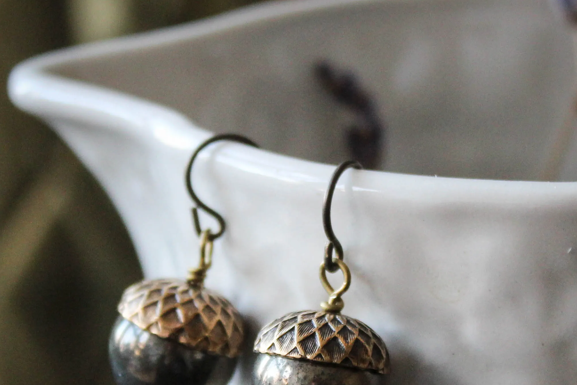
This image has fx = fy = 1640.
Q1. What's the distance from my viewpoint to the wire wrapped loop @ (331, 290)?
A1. Along the camera's viewing axis, the wire wrapped loop @ (331, 290) is 0.163 m out.

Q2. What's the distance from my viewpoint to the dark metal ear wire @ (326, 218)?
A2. Along the camera's viewing axis, the dark metal ear wire @ (326, 218) is 0.159 m out.

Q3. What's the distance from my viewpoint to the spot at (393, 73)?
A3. Along the camera's viewing axis, the spot at (393, 73) is 0.247 m out.

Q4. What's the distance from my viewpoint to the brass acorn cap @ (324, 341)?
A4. Along the camera's viewing axis, the brass acorn cap @ (324, 341) is 0.160 m out.

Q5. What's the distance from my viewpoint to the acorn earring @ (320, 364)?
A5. Along the camera's viewing axis, the acorn earring @ (320, 364) is 0.160 m out.

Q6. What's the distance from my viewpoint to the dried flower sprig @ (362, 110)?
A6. Along the camera's viewing axis, the dried flower sprig @ (362, 110) is 0.245 m out.

